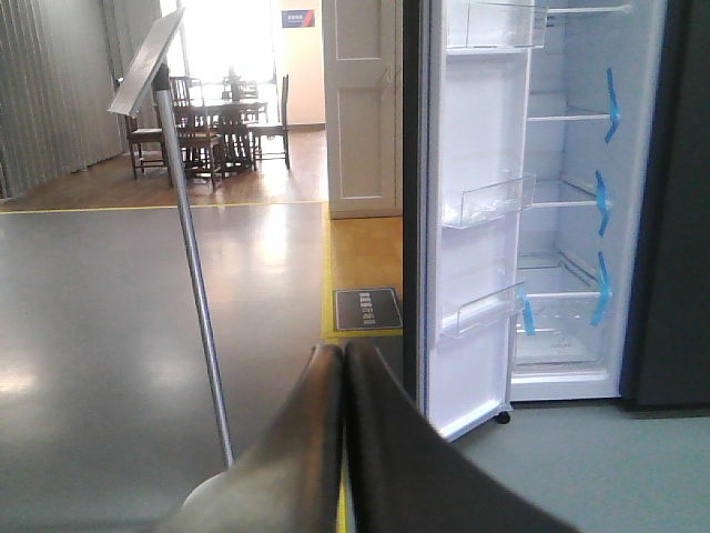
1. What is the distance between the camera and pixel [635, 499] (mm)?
Approximately 1310 millimeters.
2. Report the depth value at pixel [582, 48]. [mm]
Approximately 1741 millimeters.
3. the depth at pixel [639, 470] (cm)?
Approximately 140.6 centimeters.
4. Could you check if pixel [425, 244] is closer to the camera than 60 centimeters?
No.
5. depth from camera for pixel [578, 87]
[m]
Approximately 1.781 meters.
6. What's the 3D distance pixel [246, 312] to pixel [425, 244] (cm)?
Approximately 140.3 centimeters.
